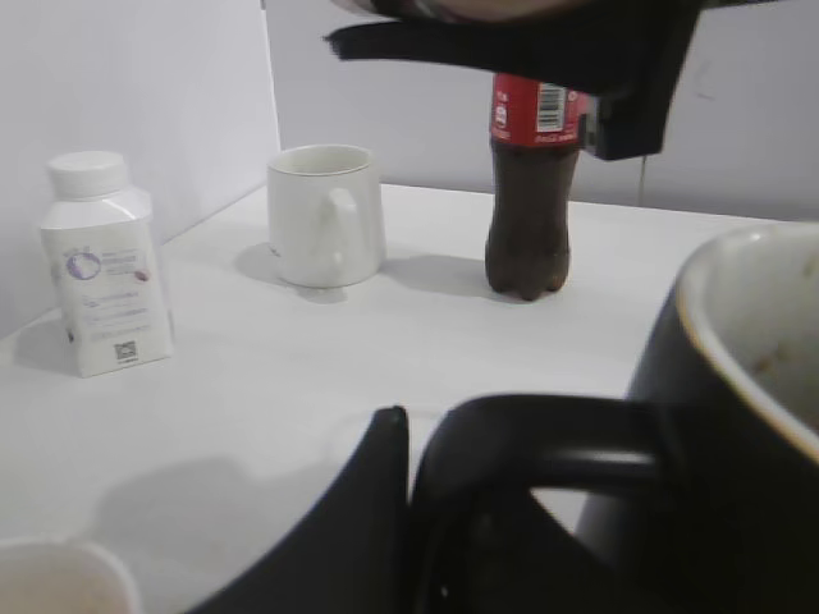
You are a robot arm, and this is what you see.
[request] How wide is the white mug at pixel x=326, y=215, for grasping purposes? (in centimeters)
[reply] It measures about 8.5 cm.
[request] Which is nearer in depth, the white bottle at pixel x=105, y=280 or the white mug at pixel x=326, y=215?
[reply] Going with the white bottle.
[request] What is the real-world size of the white bottle at pixel x=105, y=280 at its longest? (in centimeters)
[reply] Best guess, 12.9 cm.
[request] Looking at this photo, what's the depth of the cola bottle at pixel x=530, y=193? (in centimeters)
[reply] I'd estimate 42.8 cm.
